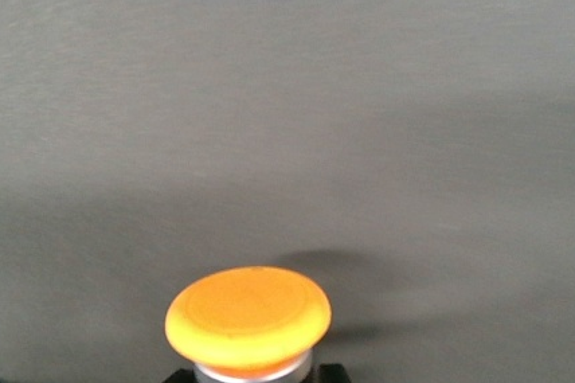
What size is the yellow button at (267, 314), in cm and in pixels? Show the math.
Actual size ~ 4.1 cm
Edge pixels: (169, 342), (325, 298)
Size in the image = sqrt((325 - 169)**2 + (342 - 298)**2) = 162 px
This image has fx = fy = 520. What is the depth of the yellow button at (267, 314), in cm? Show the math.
Depth = focal length * actual size / size in the image = 520 * 4.1 / 162 = 13.2 cm
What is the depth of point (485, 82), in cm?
15.0
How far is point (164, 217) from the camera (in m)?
0.17
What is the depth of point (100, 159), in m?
0.16
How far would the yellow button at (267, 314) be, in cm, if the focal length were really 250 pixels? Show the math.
Depth = focal length * actual size / size in the image = 250 * 4.1 / 162 = 6.3 cm
